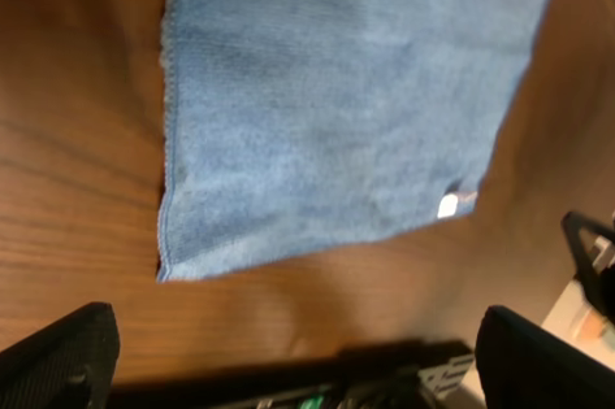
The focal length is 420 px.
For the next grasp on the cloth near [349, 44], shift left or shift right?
That's right.
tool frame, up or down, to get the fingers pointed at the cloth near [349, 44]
You'd move up.
